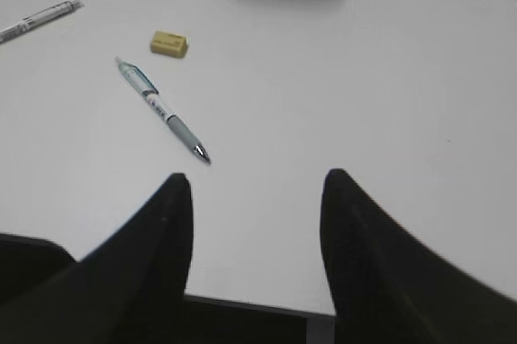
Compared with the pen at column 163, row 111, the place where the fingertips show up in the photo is lower.
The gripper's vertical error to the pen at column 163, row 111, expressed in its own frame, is 9cm down.
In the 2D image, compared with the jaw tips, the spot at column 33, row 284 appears lower.
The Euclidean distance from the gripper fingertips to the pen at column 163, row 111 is 29cm.
